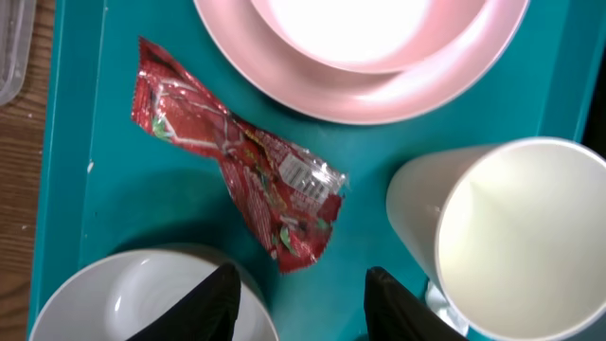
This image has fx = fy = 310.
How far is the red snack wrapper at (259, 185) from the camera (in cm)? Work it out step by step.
Physical size ≈ 12.7 cm
Endpoints: (135, 99), (330, 235)
Apparent size = sqrt((330 - 135)^2 + (235 - 99)^2) = 238 px
Distance from the camera = focal length * physical size / apparent size = 310 * 12.7 / 238 = 16.5 cm
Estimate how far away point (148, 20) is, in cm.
17.5
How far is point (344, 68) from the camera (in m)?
0.164
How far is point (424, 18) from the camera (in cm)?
17.8
